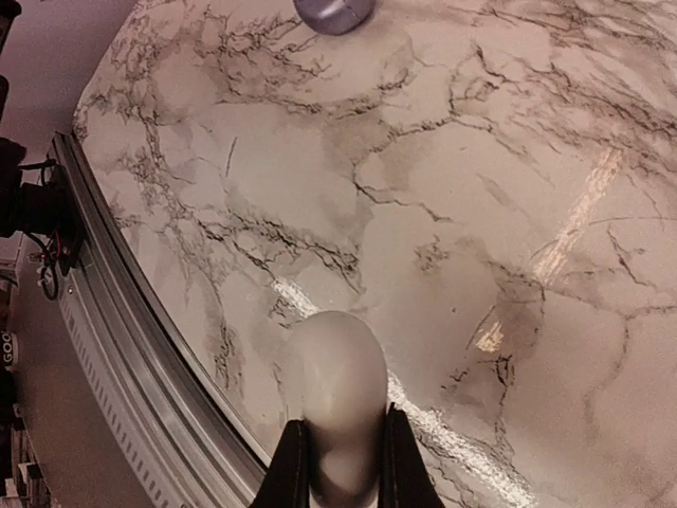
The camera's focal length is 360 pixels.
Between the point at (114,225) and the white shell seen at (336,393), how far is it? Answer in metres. 0.315 metres.
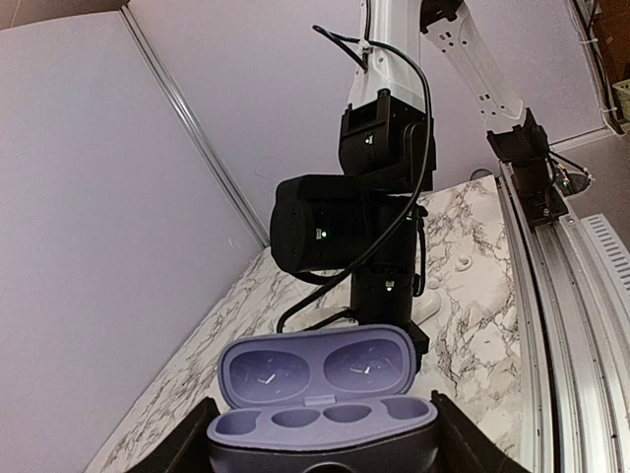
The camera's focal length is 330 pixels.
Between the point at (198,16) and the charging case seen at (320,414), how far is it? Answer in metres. 0.994 metres.
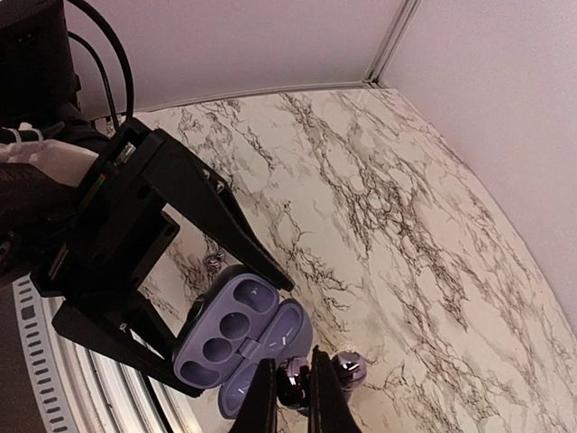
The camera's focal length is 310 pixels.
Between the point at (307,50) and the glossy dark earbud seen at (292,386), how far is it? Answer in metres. 0.692 metres.
